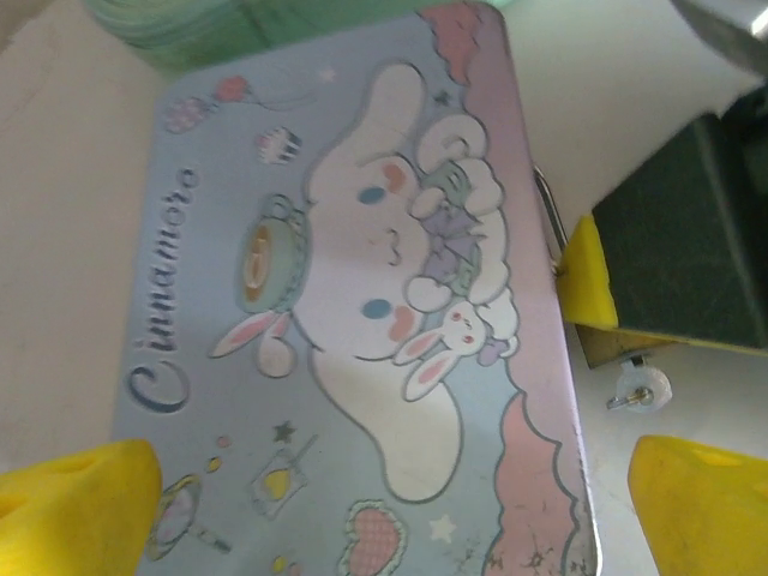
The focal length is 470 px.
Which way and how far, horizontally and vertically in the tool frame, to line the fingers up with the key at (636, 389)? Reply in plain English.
You'd move 3.5 inches to the right and 1.3 inches down.
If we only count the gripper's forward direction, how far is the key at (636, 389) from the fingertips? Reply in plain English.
2.6 inches.
